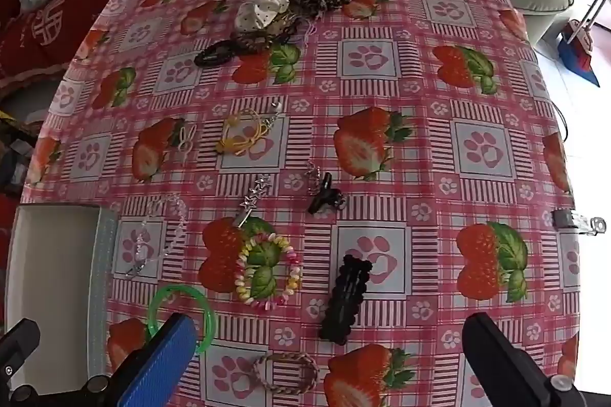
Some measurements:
**Question:** i wonder if the black hair clip is wider than 64 mm
(yes/no)
**Answer:** no

**Question:** how far away is the black hair clip from the camera in this shot
Tell me briefly.
**Answer:** Maybe 278 mm.

**Question:** Length of the black hair clip? Tell me briefly.
**Answer:** I'd say 80 mm.

